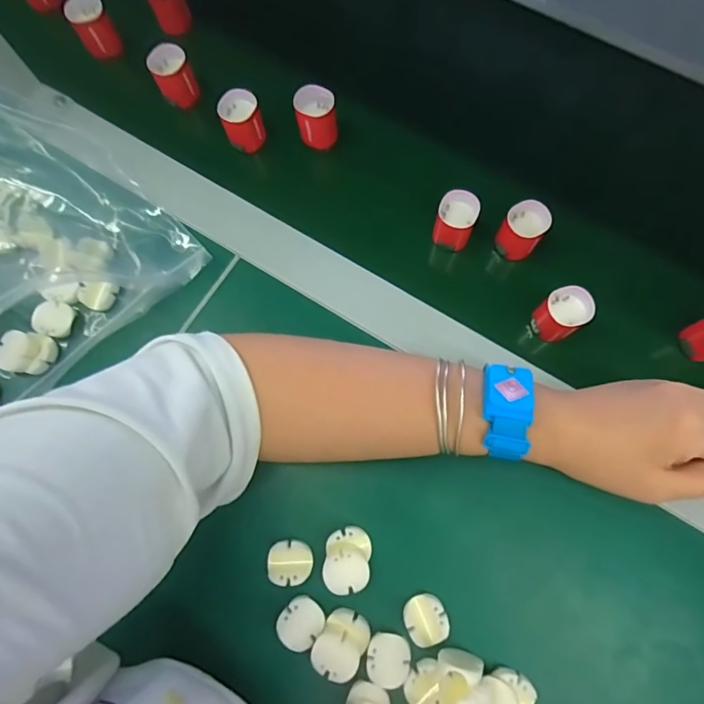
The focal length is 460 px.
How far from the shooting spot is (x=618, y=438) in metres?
0.24

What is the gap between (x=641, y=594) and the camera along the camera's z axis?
10.89 inches

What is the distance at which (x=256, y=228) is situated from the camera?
0.35 metres

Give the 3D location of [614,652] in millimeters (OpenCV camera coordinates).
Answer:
(158, 181, 273)

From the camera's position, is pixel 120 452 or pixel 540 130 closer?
pixel 120 452

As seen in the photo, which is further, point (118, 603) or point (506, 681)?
point (506, 681)

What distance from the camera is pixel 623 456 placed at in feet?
0.79

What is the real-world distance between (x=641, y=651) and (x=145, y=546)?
28.8cm

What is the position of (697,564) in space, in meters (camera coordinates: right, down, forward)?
(0.216, 0.133, 0.283)

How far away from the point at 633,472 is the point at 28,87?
1.655 ft

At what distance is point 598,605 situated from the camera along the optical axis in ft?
0.92

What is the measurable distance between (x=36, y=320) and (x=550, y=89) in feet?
2.56

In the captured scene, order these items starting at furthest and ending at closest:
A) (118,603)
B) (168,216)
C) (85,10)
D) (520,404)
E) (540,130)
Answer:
(540,130) > (85,10) > (168,216) > (520,404) > (118,603)

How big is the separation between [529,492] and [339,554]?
0.13m

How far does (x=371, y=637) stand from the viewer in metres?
0.28

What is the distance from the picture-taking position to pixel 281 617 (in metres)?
0.28

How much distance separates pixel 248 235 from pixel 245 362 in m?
0.14

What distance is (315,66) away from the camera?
719 mm

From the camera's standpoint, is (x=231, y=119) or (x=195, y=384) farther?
(x=231, y=119)

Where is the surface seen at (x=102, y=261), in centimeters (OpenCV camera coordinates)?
(-18.4, -6.7, 34.6)

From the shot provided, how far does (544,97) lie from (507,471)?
26.95 inches

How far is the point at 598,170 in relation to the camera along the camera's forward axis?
760 millimetres

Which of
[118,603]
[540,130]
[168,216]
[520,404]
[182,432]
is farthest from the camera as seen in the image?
[540,130]
